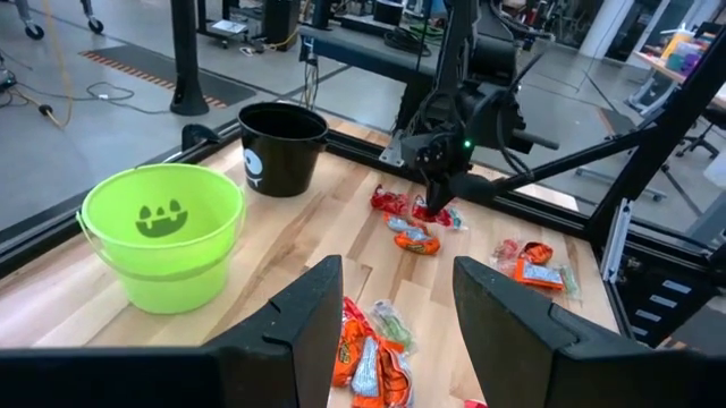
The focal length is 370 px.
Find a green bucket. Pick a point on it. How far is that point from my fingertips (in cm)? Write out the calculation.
Where the fingertips would meet: at (400, 271), depth ≈ 11.0 cm
Green bucket: at (162, 213), depth ≈ 45.0 cm
Ahead = object depth − fingertip depth = 45.0 − 11.0 = 34.0 cm
Right of the fingertips ≈ -26.1 cm
Down from the fingertips ≈ -1.1 cm
Total distance = √(ahead² + right² + down²) = √(34.0² + (-26.1)² + (-1.1)²) = 42.9 cm
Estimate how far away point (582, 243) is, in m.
0.697
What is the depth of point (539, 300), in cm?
7.6
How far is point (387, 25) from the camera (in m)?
1.172
